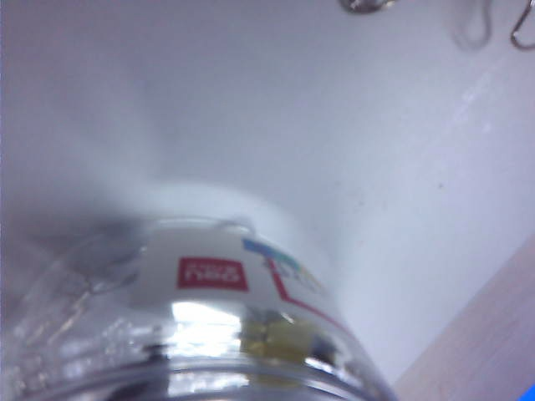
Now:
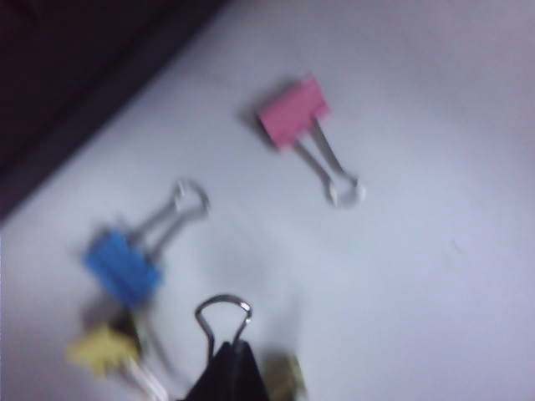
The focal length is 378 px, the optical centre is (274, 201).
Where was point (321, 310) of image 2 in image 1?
out of view
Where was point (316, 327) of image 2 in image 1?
out of view
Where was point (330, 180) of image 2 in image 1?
out of view
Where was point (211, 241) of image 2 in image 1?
out of view
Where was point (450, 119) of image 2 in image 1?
out of view
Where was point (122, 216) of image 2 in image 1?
out of view
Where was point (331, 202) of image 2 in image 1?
out of view
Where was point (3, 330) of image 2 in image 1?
out of view
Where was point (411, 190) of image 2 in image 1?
out of view
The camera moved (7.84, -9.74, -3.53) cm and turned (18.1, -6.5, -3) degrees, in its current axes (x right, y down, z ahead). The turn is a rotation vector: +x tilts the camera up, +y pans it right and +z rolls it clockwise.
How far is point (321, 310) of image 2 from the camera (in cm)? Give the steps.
Same point in image 1: out of view, so can't triangulate
Estimated depth ≈ 14.7 cm
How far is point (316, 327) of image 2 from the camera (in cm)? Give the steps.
Same point in image 1: out of view, so can't triangulate
Estimated depth ≈ 14.6 cm
